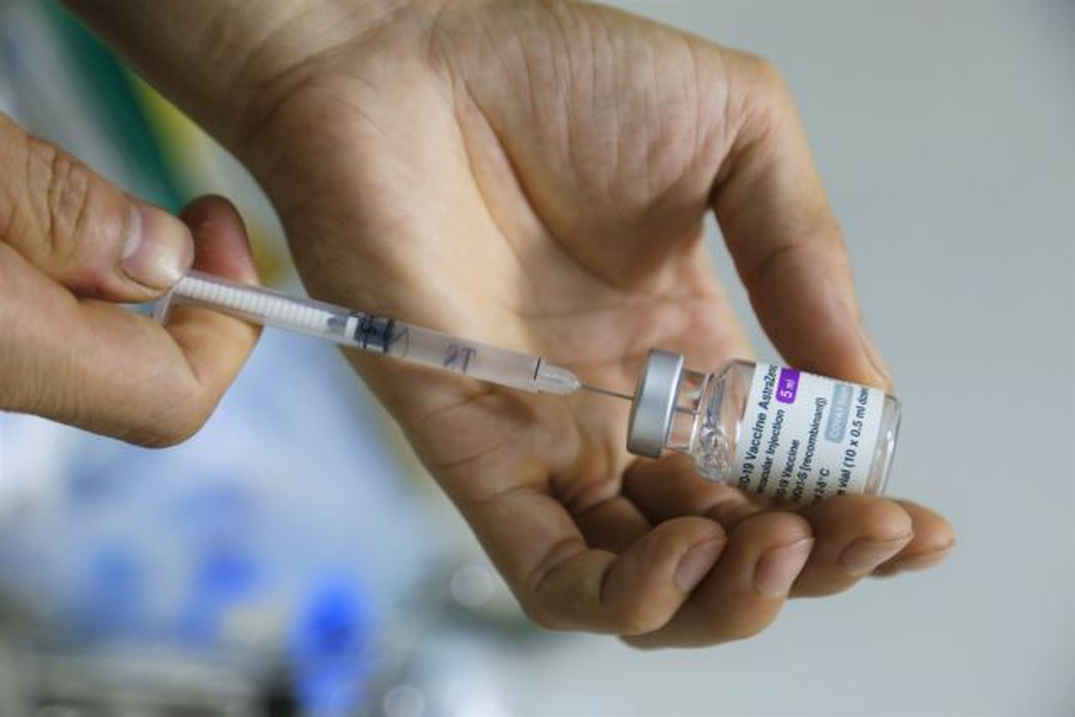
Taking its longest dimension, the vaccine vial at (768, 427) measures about 4.8 cm.
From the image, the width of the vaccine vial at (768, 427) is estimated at 2.3 cm.
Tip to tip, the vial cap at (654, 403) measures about 2.0 cm.
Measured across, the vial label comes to 2.4 cm.
